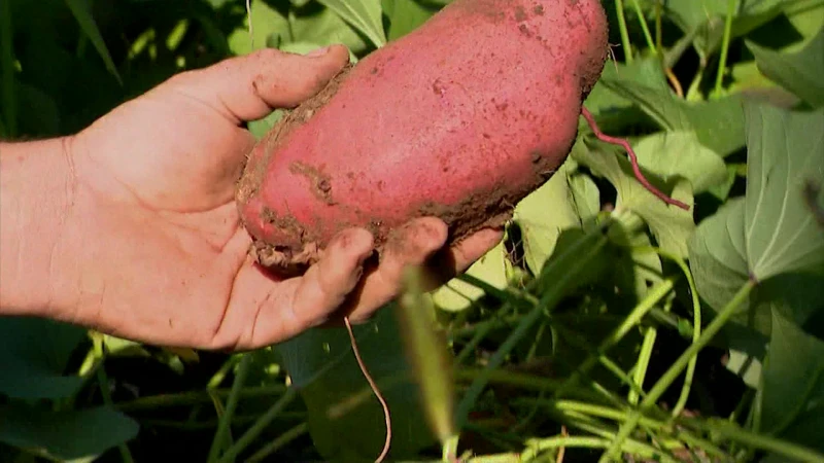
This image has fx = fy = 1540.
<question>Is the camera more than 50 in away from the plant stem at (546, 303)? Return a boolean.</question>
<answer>false</answer>
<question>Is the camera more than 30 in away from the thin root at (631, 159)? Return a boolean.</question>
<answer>false</answer>
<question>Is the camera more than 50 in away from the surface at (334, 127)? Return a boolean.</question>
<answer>false</answer>
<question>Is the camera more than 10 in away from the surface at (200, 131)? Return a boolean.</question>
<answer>true</answer>
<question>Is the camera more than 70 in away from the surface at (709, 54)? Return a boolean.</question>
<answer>false</answer>
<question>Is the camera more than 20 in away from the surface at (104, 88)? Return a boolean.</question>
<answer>true</answer>
